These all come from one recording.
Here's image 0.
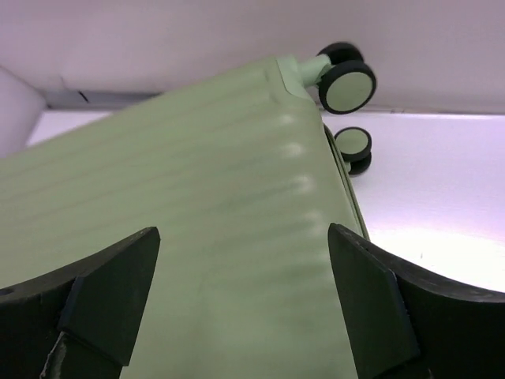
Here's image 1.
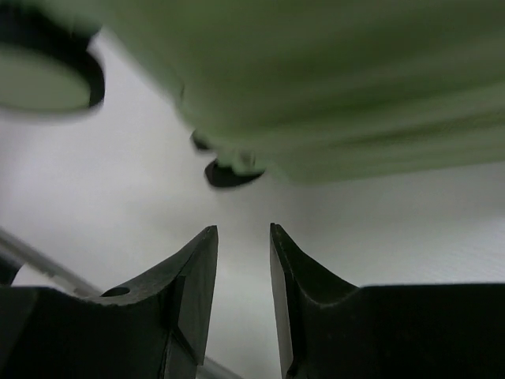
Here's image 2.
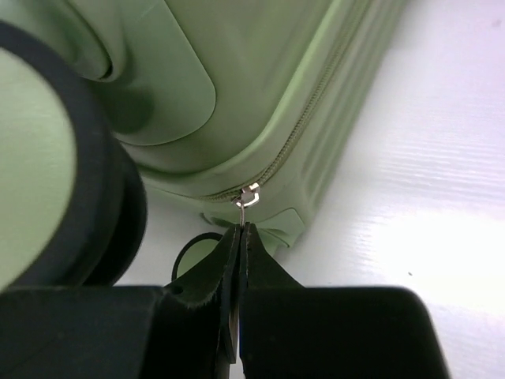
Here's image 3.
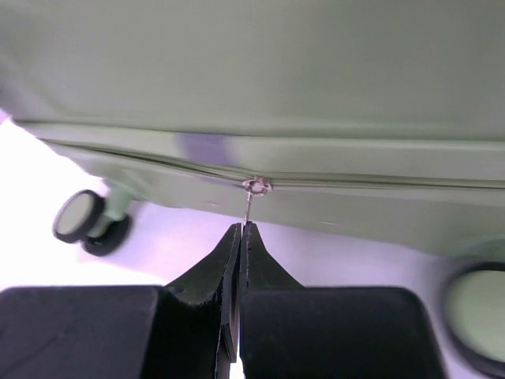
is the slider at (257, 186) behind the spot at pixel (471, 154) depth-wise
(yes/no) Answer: Yes
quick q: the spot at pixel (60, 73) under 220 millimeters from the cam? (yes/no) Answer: Yes
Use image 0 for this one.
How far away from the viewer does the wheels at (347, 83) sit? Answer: About 329 millimeters
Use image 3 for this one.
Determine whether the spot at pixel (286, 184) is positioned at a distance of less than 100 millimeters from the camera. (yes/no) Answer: No
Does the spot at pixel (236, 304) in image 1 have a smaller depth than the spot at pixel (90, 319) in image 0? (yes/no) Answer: No
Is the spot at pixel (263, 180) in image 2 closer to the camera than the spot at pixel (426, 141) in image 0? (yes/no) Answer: Yes
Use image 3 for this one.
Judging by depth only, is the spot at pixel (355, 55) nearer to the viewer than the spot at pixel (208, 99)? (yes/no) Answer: Yes
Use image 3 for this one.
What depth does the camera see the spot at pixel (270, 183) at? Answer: About 155 millimeters
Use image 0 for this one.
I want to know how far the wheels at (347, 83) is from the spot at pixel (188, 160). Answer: About 186 millimeters
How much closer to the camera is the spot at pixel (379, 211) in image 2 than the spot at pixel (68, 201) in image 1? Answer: 131 millimeters
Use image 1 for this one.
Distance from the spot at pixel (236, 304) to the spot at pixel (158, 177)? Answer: About 155 millimeters
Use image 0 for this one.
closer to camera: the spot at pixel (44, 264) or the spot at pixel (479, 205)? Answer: The spot at pixel (44, 264)
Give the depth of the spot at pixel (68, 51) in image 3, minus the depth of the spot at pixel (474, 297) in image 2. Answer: -63 millimeters
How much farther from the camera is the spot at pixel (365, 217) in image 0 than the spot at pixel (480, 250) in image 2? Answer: 255 millimeters
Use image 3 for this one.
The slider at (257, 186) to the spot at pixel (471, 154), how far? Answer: About 90 millimeters
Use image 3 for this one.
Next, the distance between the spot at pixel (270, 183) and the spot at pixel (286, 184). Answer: About 8 millimeters
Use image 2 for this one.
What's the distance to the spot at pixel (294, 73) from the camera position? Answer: About 136 millimeters
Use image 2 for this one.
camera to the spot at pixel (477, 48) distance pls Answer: About 276 millimeters
